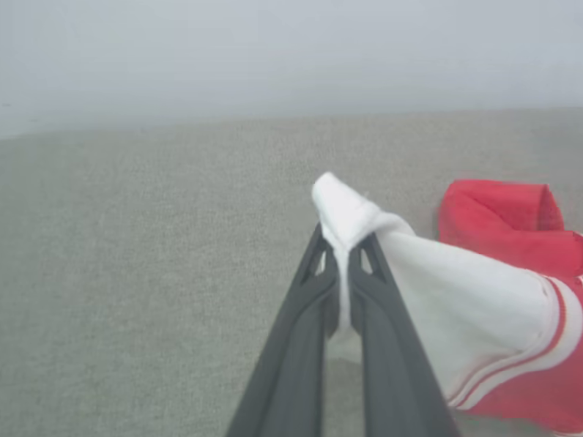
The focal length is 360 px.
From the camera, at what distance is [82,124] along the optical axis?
60.9cm

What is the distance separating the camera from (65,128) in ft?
2.010

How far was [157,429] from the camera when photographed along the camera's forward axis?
0.222 meters

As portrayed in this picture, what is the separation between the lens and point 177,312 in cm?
26.6

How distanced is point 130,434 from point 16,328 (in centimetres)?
11.3

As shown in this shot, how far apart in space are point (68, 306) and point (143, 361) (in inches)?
2.89

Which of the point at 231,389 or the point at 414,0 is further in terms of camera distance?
the point at 414,0

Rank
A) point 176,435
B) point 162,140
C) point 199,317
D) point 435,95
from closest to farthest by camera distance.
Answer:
1. point 176,435
2. point 199,317
3. point 162,140
4. point 435,95

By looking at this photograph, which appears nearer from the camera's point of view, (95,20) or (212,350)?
(212,350)

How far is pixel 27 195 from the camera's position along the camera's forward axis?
1.163 ft

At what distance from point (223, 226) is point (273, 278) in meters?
0.067

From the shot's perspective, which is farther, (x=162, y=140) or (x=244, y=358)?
(x=162, y=140)

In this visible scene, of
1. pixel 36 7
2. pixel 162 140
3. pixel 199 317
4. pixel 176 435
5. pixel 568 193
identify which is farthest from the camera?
pixel 36 7

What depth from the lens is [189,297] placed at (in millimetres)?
272

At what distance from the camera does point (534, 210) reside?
26.4 centimetres

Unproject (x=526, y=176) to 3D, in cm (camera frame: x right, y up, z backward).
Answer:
(24.4, 4.4, -33.4)

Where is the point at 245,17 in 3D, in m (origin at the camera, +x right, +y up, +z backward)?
(-0.063, 0.278, -0.494)

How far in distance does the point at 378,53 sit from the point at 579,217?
383mm

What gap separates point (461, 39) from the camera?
1.716 ft

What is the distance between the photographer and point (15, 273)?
0.298 meters

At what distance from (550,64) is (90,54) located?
2.447 feet

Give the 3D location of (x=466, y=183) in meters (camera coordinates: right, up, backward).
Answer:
(0.153, 0.031, -0.291)

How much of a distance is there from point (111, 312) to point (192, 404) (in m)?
0.089
